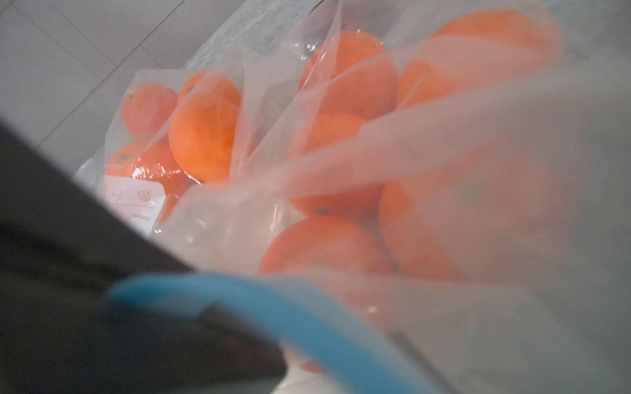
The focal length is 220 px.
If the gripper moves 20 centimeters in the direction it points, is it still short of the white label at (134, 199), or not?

No.

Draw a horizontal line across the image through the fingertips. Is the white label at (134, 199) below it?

No.

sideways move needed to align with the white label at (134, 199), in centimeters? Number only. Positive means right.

-15.2

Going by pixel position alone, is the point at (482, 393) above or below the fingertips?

Below.

